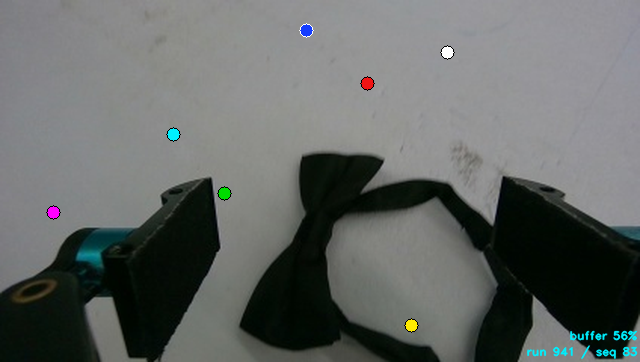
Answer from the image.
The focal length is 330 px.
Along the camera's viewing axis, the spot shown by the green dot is 18.0cm out.
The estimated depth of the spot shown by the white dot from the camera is 22.2cm.
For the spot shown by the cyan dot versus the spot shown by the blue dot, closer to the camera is the spot shown by the cyan dot.
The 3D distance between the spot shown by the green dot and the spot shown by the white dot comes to 17.3cm.
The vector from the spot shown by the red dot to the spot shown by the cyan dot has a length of 12.6cm.
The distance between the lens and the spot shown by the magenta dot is 17.9cm.
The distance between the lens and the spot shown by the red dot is 21.2cm.
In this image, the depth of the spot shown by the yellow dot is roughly 14.7cm.
